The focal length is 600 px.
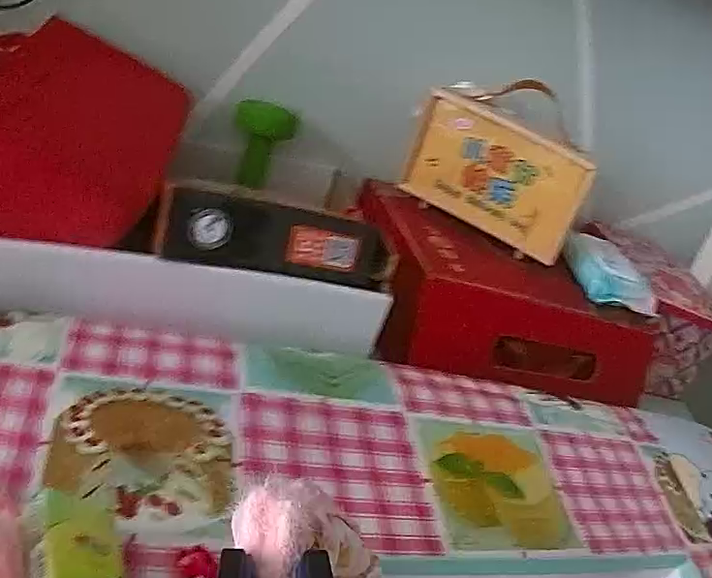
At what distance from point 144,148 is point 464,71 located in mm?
423

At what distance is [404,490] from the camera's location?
14.44 inches

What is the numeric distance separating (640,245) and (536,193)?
30.5 centimetres

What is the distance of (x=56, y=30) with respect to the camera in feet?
1.795

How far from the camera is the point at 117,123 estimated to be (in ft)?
1.616

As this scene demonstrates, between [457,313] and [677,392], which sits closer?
[457,313]

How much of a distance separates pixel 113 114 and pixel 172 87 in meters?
0.134

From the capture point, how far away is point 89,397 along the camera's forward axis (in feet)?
1.119

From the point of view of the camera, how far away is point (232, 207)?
451 millimetres

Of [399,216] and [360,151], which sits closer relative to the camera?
[399,216]

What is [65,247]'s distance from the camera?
0.424 metres

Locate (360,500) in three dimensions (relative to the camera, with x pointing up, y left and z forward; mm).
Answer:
(-128, -5, 348)

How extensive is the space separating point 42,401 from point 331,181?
506 mm

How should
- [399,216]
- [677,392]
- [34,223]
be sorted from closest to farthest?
[34,223]
[399,216]
[677,392]

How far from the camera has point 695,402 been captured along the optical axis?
3.586ft

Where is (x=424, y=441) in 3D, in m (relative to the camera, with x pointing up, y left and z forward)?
(-0.106, -0.050, 0.412)

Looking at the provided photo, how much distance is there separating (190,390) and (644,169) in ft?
2.479

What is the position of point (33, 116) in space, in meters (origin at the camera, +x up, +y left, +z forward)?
(0.153, 0.253, 0.424)

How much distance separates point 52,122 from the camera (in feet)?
1.420

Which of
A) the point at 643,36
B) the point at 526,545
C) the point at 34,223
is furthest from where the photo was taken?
the point at 643,36

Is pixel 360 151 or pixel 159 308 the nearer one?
pixel 159 308

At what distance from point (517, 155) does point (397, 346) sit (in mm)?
255

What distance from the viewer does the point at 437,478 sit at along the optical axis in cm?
38.4
